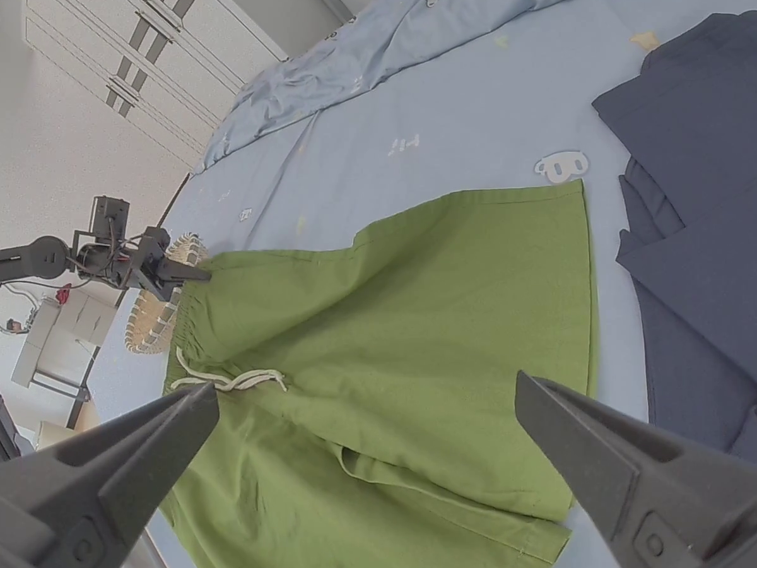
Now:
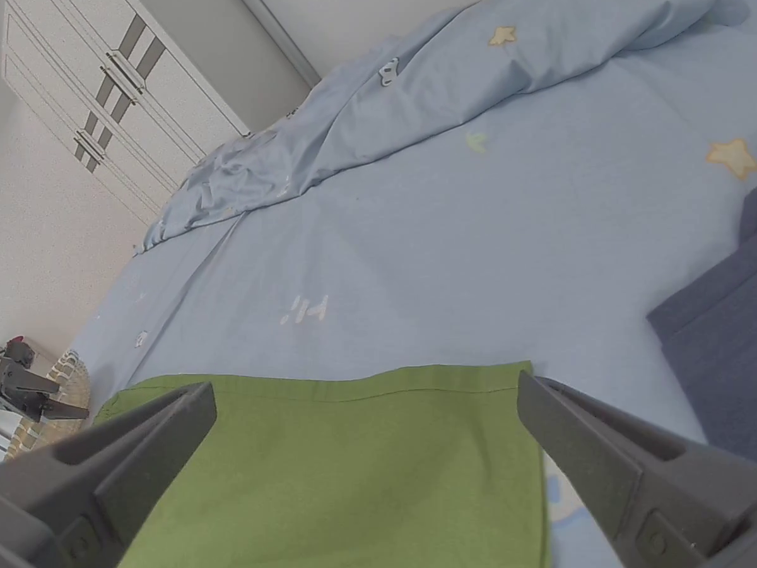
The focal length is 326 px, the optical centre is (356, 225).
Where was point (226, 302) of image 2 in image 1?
[332, 162]
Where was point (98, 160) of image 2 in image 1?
[132, 103]
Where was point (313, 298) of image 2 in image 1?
[408, 137]
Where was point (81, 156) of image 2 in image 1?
[113, 102]
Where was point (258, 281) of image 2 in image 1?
[357, 143]
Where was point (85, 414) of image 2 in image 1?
[208, 275]
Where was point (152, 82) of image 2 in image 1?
[189, 21]
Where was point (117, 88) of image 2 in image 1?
[153, 30]
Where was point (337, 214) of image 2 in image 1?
[410, 93]
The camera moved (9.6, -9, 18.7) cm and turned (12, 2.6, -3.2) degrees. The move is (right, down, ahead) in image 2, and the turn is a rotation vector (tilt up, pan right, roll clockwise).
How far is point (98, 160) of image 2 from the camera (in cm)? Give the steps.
Same point in image 1: (132, 103)
Lens distortion: too large to triangulate
Depth by eye ~ 171.7 cm
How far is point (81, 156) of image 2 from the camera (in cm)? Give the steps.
Same point in image 1: (113, 102)
Lens distortion: too large to triangulate
Depth by eye ~ 175.5 cm
